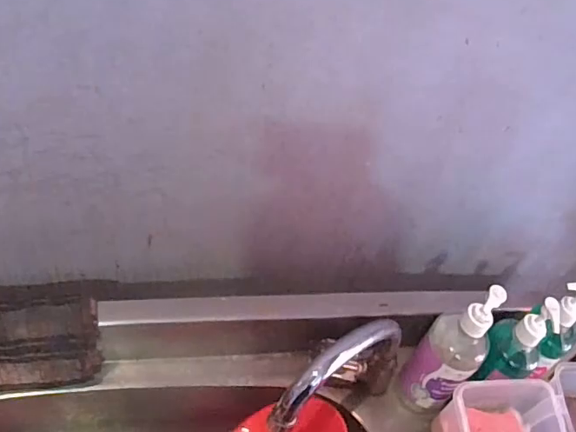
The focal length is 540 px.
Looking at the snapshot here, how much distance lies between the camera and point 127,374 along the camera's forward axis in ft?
1.91

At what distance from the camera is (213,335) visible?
1.970 feet

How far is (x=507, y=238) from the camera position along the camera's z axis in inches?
29.83

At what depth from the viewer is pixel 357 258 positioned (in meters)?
0.71

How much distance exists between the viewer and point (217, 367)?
0.61 m

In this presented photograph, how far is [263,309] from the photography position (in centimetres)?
60.5

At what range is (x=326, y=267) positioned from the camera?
2.340 feet
